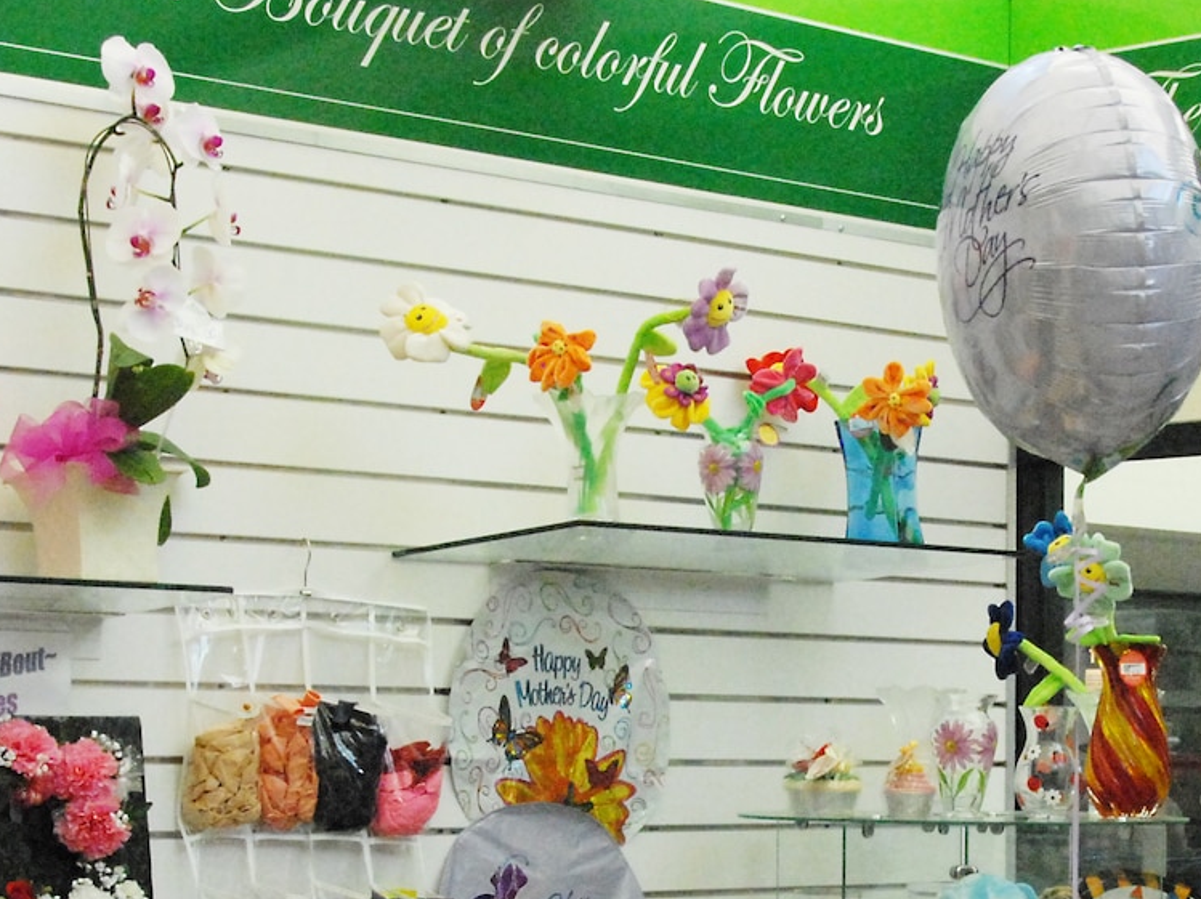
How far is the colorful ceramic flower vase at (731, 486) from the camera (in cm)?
498.4
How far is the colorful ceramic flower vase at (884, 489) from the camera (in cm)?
517.2
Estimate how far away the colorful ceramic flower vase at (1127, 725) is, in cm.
516.4
